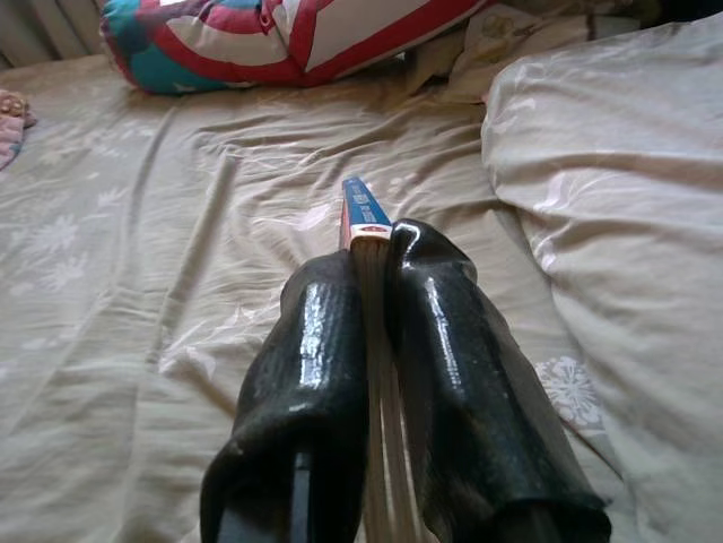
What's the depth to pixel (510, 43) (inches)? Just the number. 29.1
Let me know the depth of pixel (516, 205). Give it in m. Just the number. 0.473
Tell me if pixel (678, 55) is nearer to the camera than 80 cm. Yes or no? Yes
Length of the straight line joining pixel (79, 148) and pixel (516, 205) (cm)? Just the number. 84.2
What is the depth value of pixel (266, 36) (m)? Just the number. 0.855
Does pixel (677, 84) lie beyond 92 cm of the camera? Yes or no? No
